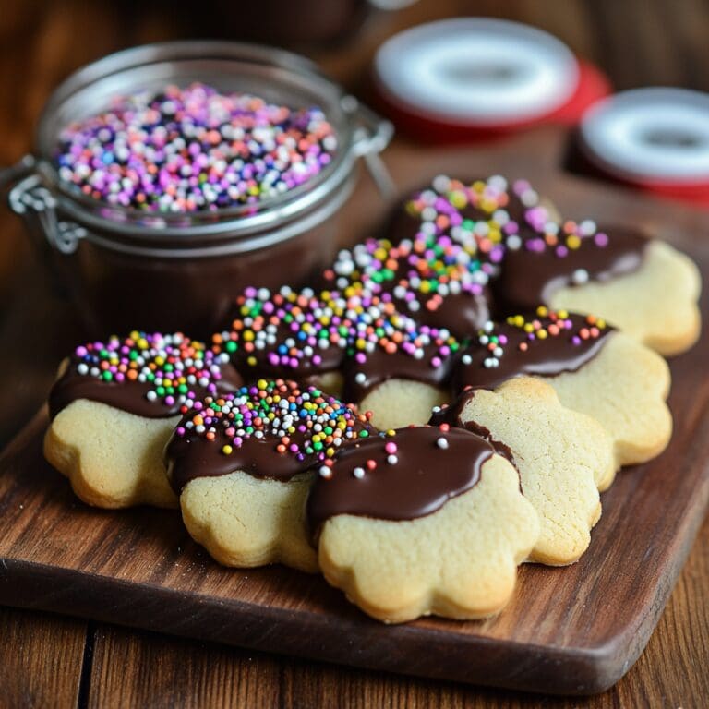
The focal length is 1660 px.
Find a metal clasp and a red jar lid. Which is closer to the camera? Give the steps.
Metal clasp: at (371, 142), depth ≈ 51.4 cm
Red jar lid: at (480, 78), depth ≈ 60.6 cm
Comparison: 51.4 < 60.6
Closer to the camera: metal clasp
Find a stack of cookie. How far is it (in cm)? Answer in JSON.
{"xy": [401, 402], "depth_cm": 45.2}
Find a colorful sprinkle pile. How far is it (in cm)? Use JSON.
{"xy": [192, 150], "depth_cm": 48.6}
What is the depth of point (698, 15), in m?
0.685
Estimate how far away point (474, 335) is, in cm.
46.8
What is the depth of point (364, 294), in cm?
47.7
